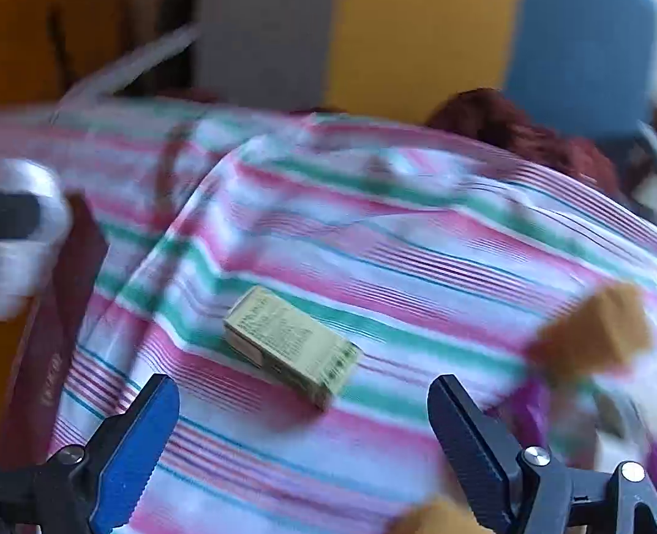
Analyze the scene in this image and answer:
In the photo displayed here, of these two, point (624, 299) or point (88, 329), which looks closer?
point (624, 299)

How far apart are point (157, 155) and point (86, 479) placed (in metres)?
0.372

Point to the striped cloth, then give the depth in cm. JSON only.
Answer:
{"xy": [372, 244], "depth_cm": 28.7}

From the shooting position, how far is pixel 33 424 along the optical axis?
147 mm

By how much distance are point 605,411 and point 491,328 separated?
106 mm

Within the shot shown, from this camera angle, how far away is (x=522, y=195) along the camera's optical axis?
0.313m

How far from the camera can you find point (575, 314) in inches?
7.84

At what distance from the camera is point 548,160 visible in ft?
1.465

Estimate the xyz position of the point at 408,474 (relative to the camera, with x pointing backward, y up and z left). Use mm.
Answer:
(-181, -113, -46)

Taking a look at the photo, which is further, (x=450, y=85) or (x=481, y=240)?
(x=450, y=85)

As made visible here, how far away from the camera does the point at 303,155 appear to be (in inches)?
14.08

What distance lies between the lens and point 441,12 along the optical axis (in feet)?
2.044

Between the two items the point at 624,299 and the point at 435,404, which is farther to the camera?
the point at 624,299

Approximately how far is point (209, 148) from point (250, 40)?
0.606 m

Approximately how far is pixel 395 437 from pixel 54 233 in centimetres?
19.8

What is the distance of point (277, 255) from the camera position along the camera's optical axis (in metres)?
0.276

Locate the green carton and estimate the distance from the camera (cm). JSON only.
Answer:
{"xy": [292, 345], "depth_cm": 19.4}

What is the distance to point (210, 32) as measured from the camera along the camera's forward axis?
2.581 ft

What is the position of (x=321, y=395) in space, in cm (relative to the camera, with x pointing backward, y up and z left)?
(-19.1, -6.8, 0.3)
